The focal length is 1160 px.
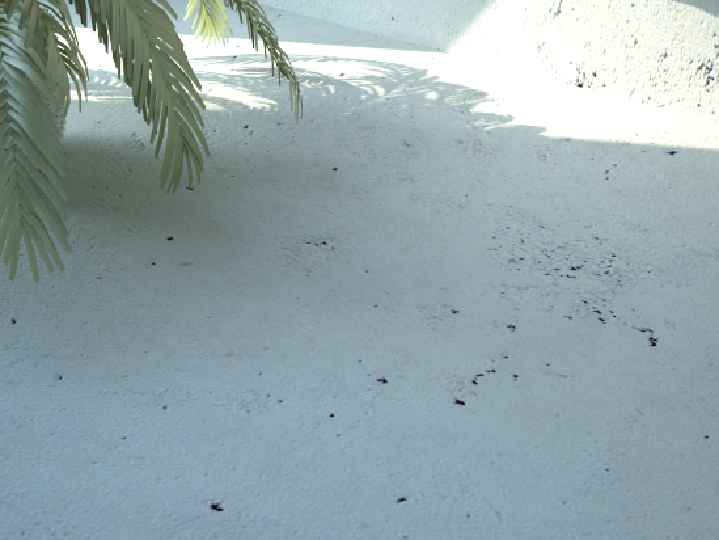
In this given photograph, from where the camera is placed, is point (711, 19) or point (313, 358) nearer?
point (313, 358)

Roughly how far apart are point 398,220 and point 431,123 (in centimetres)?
42

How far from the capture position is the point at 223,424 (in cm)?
159

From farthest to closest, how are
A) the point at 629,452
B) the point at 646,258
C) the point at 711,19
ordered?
the point at 711,19, the point at 646,258, the point at 629,452

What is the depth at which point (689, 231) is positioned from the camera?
205cm

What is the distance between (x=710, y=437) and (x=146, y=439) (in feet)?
2.51

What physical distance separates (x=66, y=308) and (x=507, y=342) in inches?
27.1

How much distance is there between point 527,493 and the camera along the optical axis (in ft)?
4.85

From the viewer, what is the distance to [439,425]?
1.59 metres

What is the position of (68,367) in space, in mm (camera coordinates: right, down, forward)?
(-422, 142, 1693)

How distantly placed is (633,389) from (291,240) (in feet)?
2.15

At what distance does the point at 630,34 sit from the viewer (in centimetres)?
247

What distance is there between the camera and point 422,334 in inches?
69.8

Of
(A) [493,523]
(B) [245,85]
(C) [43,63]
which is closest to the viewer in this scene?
(A) [493,523]

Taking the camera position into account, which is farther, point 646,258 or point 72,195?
point 72,195

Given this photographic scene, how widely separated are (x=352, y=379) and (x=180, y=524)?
36 centimetres

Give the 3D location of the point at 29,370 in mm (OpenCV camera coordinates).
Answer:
(-477, 145, 1687)

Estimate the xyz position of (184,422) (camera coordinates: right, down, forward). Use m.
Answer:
(-0.24, 0.21, 1.59)

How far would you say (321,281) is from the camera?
6.23 feet

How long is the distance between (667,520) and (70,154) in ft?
4.52

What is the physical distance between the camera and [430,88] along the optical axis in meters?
2.58

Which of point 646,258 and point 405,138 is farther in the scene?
point 405,138

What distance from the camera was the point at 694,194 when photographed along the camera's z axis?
2.17 m
